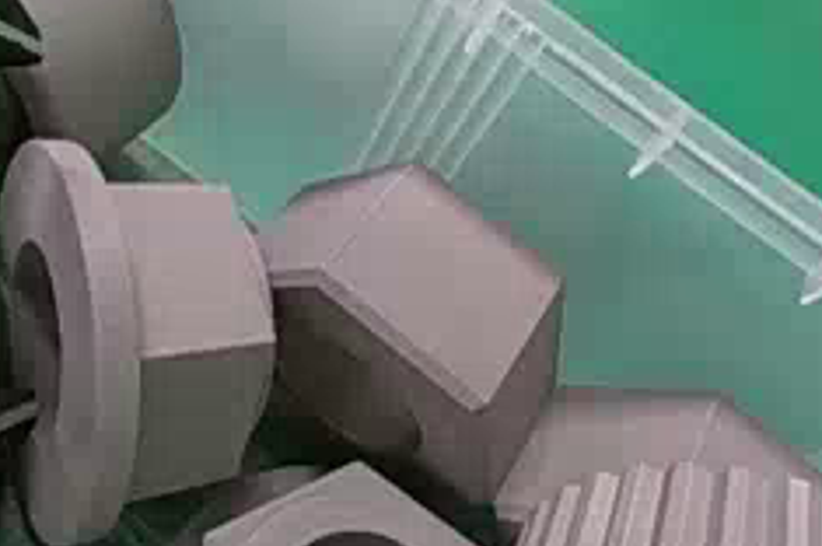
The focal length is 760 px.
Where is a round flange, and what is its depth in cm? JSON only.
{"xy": [64, 257], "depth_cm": 16.9}
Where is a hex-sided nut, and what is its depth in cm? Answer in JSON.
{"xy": [414, 299], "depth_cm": 18.2}
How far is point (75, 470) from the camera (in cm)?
16.9
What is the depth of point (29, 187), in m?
0.18
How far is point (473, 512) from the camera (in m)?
0.21
